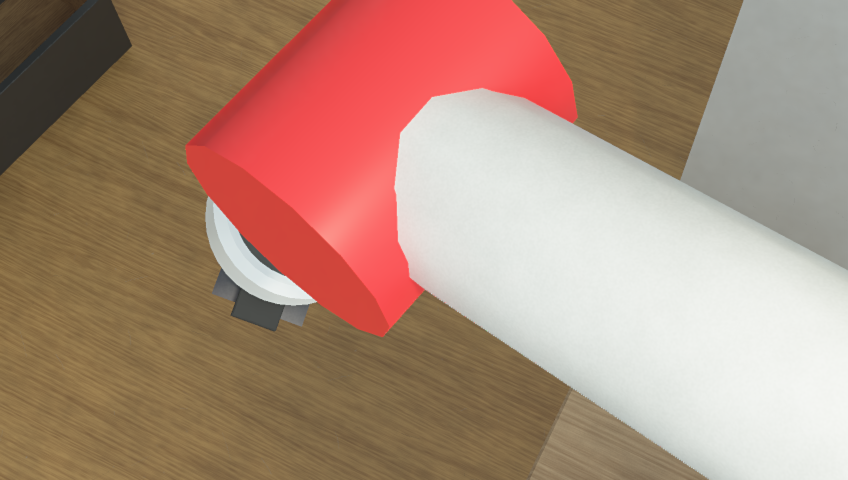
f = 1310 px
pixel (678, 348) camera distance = 0.3 m.
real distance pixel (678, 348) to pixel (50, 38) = 1.5 m.
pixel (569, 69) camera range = 1.8 m.
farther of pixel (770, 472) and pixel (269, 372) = Pixel (269, 372).
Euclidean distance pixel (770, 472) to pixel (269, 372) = 1.4 m.
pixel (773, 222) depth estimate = 1.3 m.
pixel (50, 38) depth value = 1.7 m.
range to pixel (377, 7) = 0.4 m.
